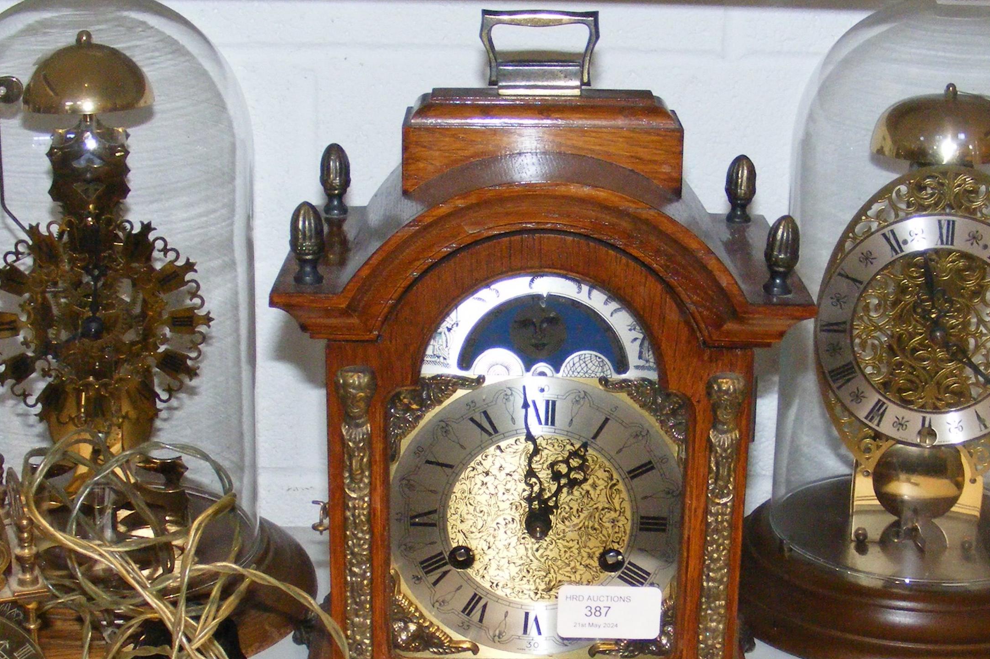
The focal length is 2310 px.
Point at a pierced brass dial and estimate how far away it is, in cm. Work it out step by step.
Position in the image: (938, 319)
Edges: (919, 445), (960, 169)
Size in pixels = sqrt((960 - 919)^2 + (445 - 169)^2) = 279 px
True size ≈ 12.4 cm
Depth = focal length * true size / size in pixels = 2310 * 12.4 / 279 = 102.7 cm
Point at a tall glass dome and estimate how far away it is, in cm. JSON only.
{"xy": [157, 190], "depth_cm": 104.8}
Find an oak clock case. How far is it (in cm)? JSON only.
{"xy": [539, 444], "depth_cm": 90.9}
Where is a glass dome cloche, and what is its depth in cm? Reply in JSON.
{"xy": [932, 353], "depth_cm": 102.4}
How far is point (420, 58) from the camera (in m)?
1.074
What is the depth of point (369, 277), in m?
0.867
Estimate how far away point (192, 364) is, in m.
1.056
